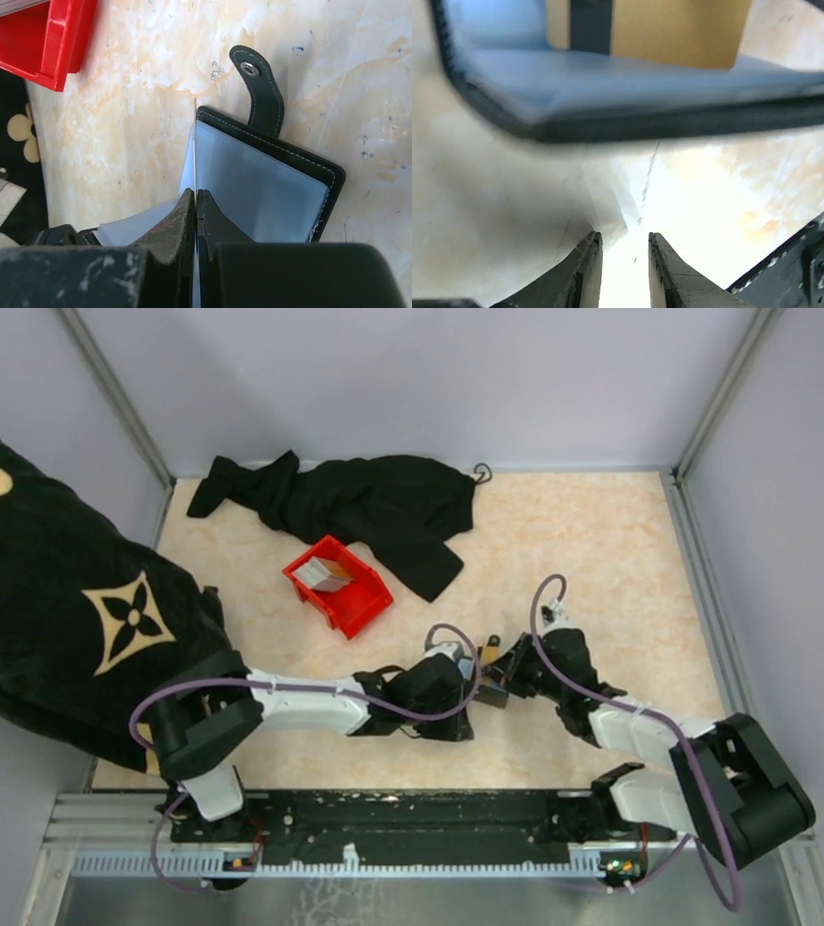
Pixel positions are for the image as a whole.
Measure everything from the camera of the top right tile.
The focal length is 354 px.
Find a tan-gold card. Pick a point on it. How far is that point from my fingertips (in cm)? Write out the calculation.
Where the fingertips would meet: at (622, 241), depth: about 14.9 cm
Tan-gold card: at (679, 33), depth: about 9.1 cm
Ahead = object depth - fingertip depth = 9.1 - 14.9 = -5.8 cm
Right of the fingertips: about 1.5 cm
Down from the fingertips: about -6.1 cm
Total distance = sqrt(ahead^2 + right^2 + down^2) = sqrt((-5.8)^2 + 1.5^2 + (-6.1)^2) = 8.5 cm
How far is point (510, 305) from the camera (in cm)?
7.5
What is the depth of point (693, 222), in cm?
18.4
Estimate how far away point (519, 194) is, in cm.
13.0
